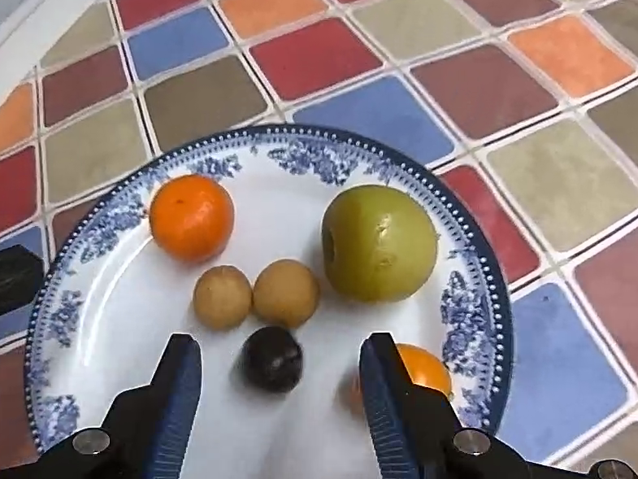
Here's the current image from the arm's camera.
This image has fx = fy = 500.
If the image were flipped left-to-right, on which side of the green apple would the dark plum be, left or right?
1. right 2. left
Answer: 1
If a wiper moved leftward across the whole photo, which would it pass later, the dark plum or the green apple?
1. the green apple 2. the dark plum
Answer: 2
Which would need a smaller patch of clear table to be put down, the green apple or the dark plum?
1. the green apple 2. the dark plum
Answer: 2
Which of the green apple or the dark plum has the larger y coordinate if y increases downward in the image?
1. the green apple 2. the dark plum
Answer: 2
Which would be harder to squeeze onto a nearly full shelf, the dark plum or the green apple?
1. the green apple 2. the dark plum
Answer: 1
